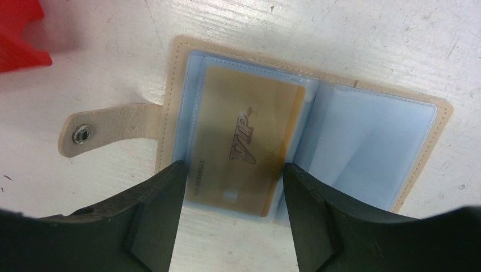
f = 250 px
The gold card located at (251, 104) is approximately 2 in in width.
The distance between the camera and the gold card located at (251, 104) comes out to 5 in.
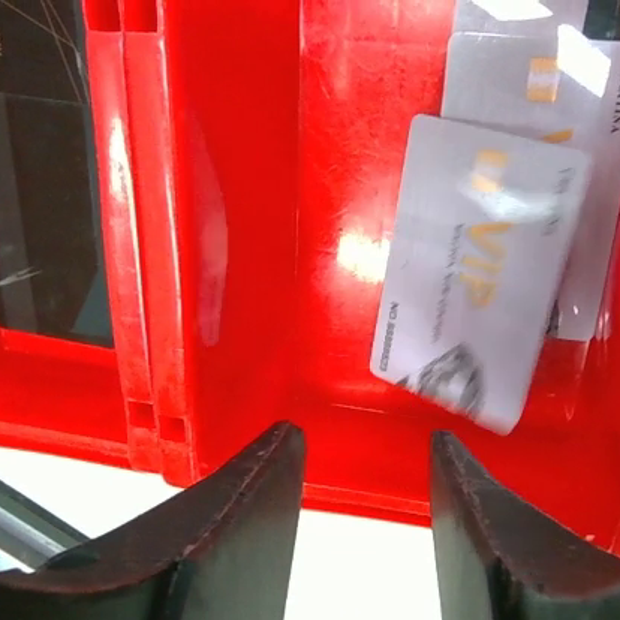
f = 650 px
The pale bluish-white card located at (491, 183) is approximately 2 in in width.
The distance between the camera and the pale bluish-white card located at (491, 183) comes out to 8 in.
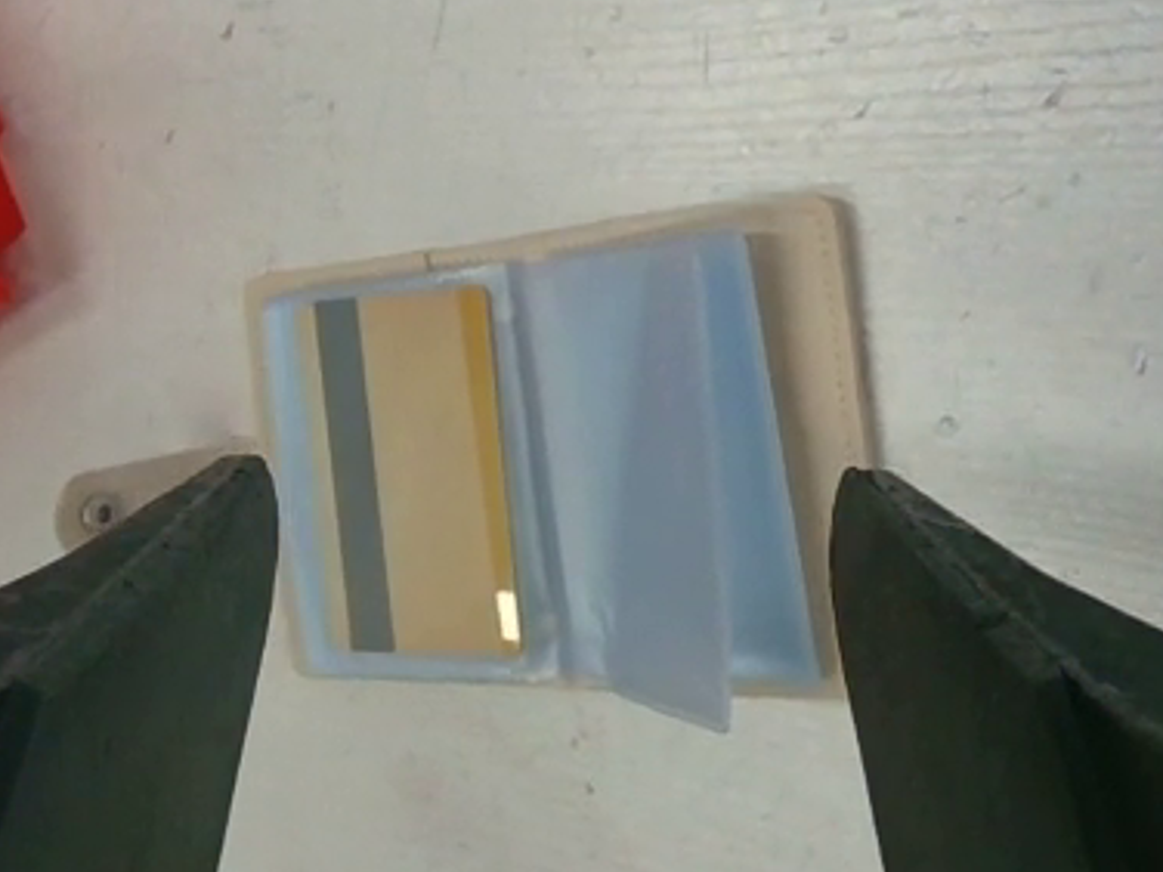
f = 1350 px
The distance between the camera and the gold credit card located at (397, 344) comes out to 13 in.
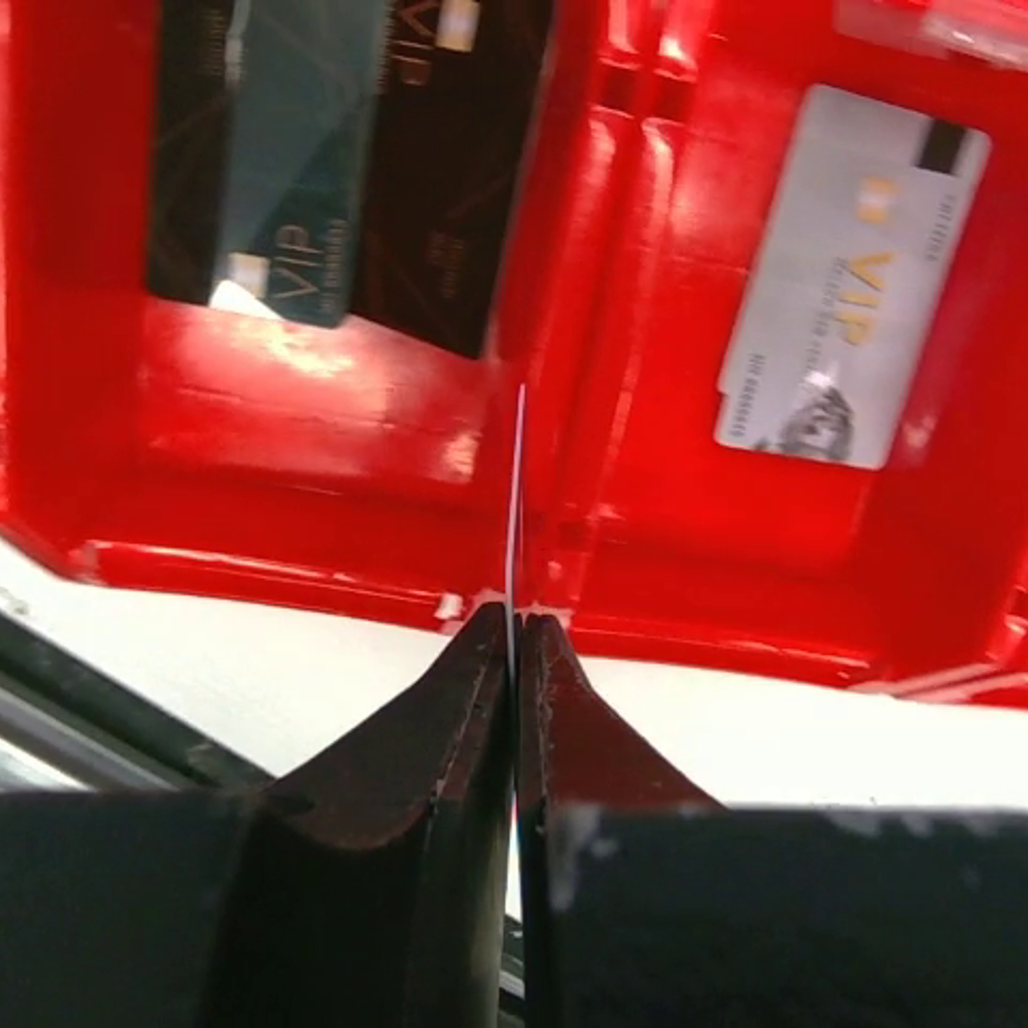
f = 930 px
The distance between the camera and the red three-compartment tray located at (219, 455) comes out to 11 in.
